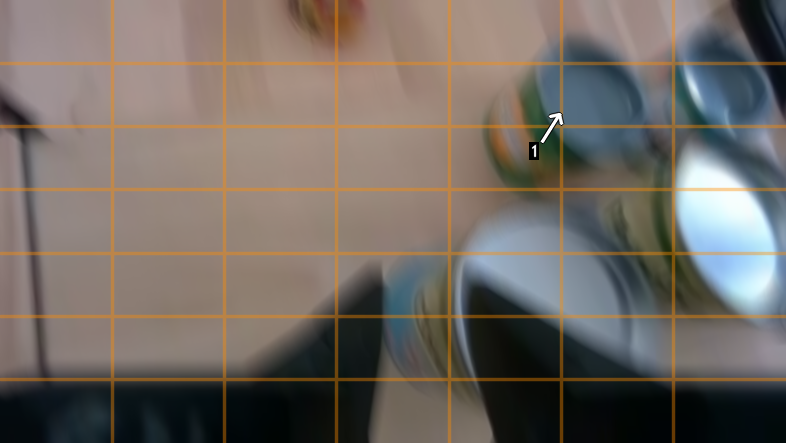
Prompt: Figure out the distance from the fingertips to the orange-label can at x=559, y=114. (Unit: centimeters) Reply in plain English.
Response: The distance separating the orange-label can at x=559, y=114 from the fingertips is 12.8 centimetres.

